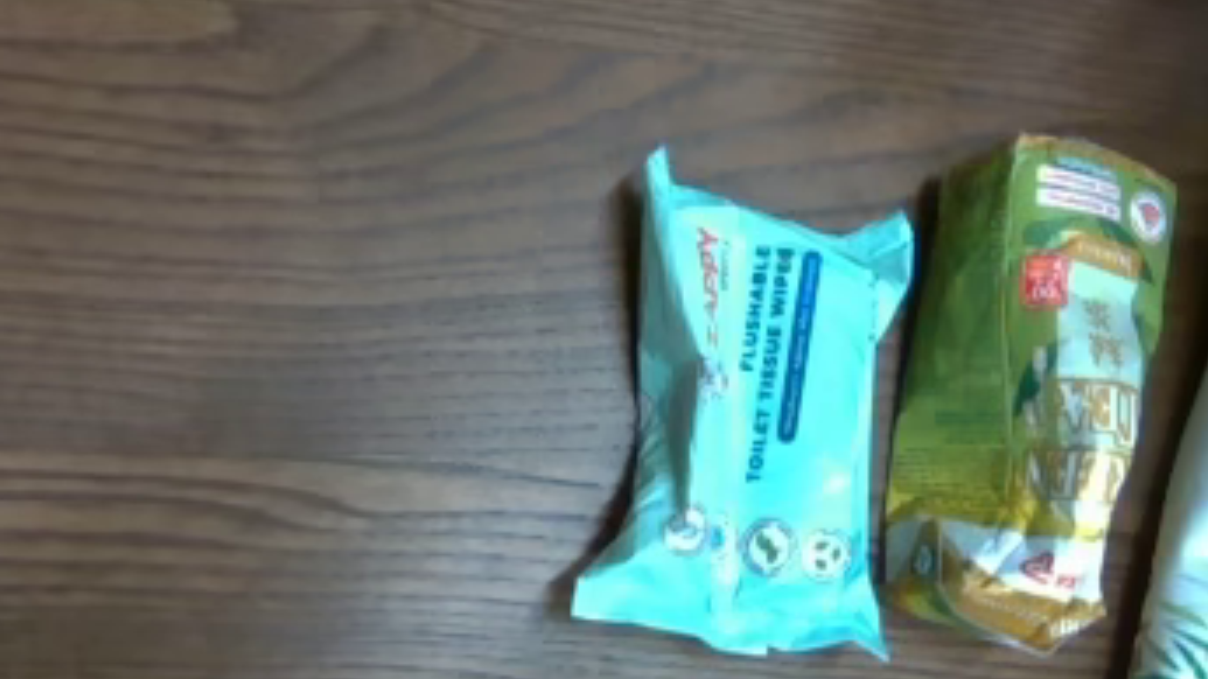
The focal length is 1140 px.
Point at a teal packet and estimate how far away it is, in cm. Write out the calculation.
Location: (737, 561)
Opposite edges: (725, 650), (796, 226)
Apparent span = √((796 - 725)² + (650 - 226)²) = 430 px
Physical span ≈ 11.0 cm
Depth = focal length · physical span / apparent span = 1140 · 11.0 / 430 = 29.2 cm
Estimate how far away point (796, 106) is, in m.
0.34
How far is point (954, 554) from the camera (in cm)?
29.6
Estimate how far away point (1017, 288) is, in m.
0.30
